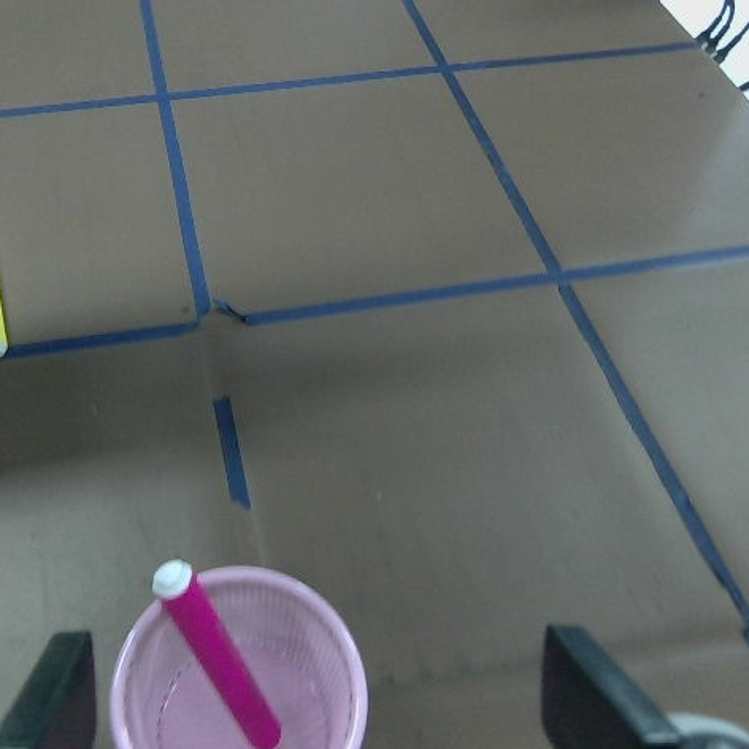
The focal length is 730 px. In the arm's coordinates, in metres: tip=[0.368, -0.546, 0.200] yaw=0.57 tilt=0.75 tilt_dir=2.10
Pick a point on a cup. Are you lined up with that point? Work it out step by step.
Cup: pixel (132, 668)
Where the gripper would land if lowered straight down: below the image
Offset right in the image ≈ -0.055 m
Offset up in the image ≈ 0.027 m
Image right, in the arm's axes = (cos(yaw), sin(yaw)) = (cos(0.57), sin(0.57)) = (0.842, 0.540)
Image up, in the arm's axes = (-sin(yaw), cos(yaw)) = (-0.540, 0.842)
Move = offset right × image right + offset up × image up = -0.055 × (0.842, 0.540) + 0.027 × (-0.540, 0.842) = (-0.061, -0.007) m
Goal = tip + move = (0.368, -0.546) + (-0.061, -0.007) = (0.307, -0.553) m
Distance to move = √((-0.061)² + (-0.007)²) = 0.061 m
Lined up (within 0.02 m)? 0.061 ≥ 0.02, so no
